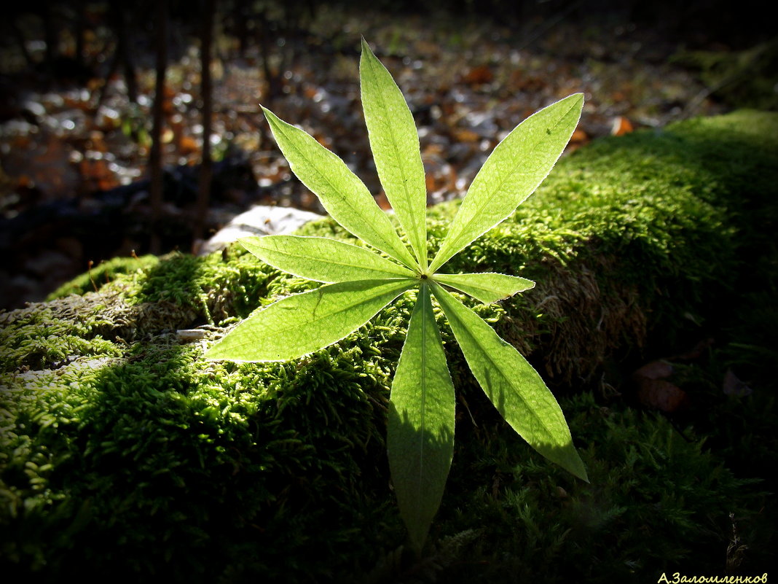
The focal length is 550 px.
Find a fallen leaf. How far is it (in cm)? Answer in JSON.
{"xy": [661, 395], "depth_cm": 24.0}
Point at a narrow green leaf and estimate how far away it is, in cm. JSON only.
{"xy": [422, 421], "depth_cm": 15.9}
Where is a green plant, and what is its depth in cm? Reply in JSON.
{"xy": [403, 274], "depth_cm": 18.2}
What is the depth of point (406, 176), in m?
0.18
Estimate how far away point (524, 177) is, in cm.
18.0
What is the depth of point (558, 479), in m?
0.19
